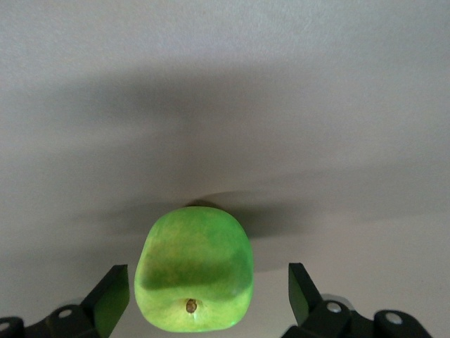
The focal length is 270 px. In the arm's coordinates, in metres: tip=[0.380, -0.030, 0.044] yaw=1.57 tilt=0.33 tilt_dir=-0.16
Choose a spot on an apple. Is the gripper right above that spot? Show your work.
Apple: pixel (194, 277)
Where the gripper would land: (208, 269)
Offset right in the picture ≈ -0.007 m
Offset up in the picture ≈ 0.003 m
Picture right, in the arm's axes = (cos(yaw), sin(yaw)) = (cos(1.57), sin(1.57)) = (0.001, 1.000)
Picture up, in the arm's axes = (-sin(yaw), cos(yaw)) = (-1.000, 0.001)
Move = offset right · picture right + offset up · picture up = -0.007 · (0.001, 1.000) + 0.003 · (-1.000, 0.001) = (-0.003, -0.007) m
New position = tip + move = (0.380, -0.030) + (-0.003, -0.007) = (0.377, -0.037) m
Distance to move = √((-0.003)² + (-0.007)²) = 0.008 m
Lined up (within 0.02 m)? 0.008 < 0.02, so yes
